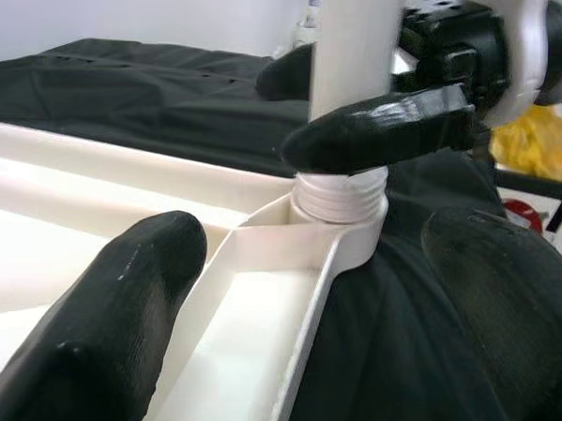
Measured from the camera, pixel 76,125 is 13 in away.
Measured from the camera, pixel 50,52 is 20 in away.
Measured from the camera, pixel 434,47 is 6 in away.
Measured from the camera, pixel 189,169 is 9 in away.
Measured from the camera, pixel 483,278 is 3 in away.
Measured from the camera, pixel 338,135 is 6 in away.
